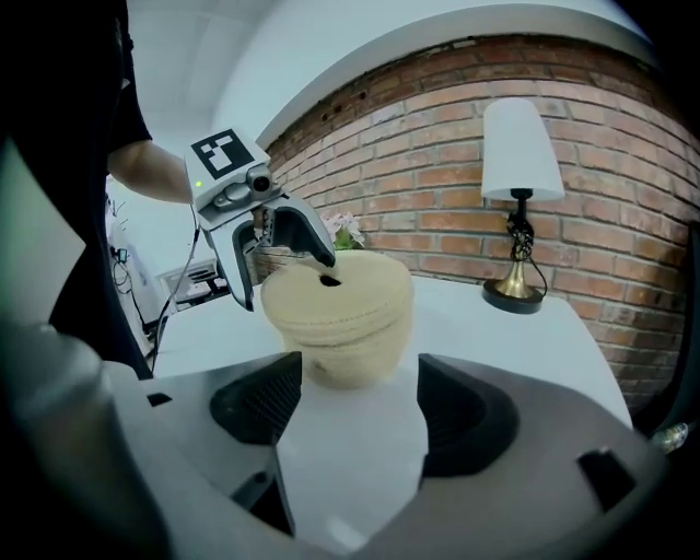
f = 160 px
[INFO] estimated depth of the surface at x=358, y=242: 0.534 m
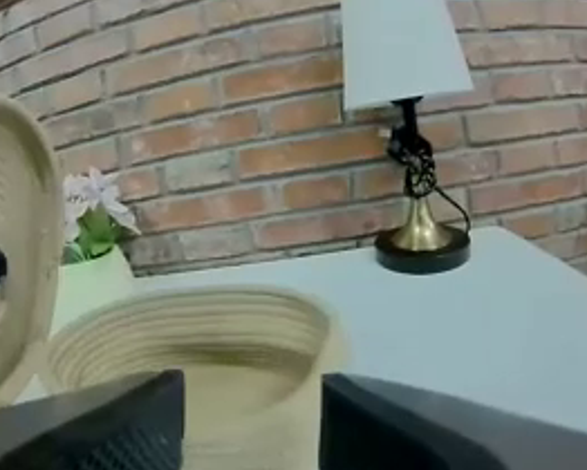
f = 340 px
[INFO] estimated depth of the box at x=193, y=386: 0.257 m
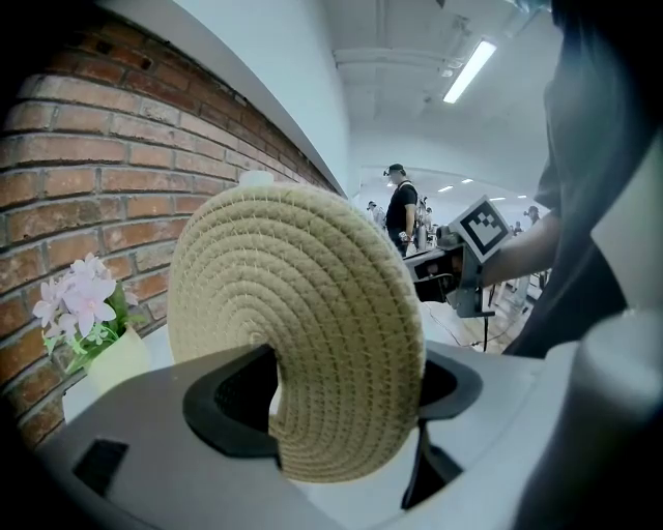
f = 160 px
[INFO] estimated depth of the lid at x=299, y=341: 0.087 m
